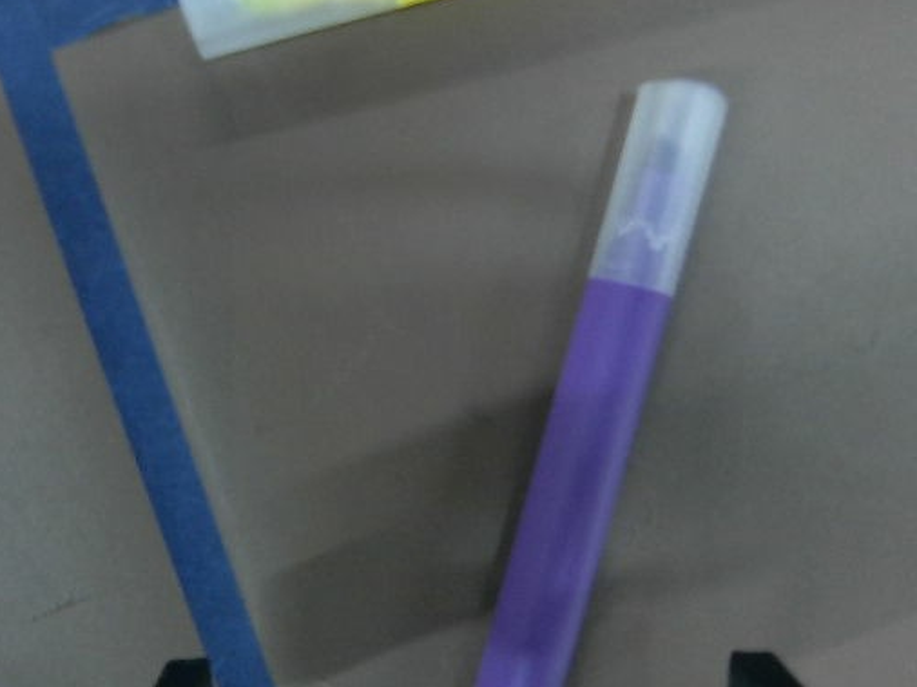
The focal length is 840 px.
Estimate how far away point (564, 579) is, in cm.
15.4
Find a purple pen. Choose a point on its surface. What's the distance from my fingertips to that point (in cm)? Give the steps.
Where the fingertips would meet: pixel (464, 673), depth ≈ 16.0 cm
Purple pen: pixel (678, 115), depth ≈ 14.9 cm
Forward = object depth - fingertip depth = 14.9 - 16.0 = -1.1 cm
Right of the fingertips ≈ 3.7 cm
Down from the fingertips ≈ -10.4 cm
Straight-line distance = sqrt(forward^2 + right^2 + down^2) = sqrt((-1.1)^2 + 3.7^2 + (-10.4)^2) = 11.1 cm
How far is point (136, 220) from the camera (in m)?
0.150
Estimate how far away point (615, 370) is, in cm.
15.1
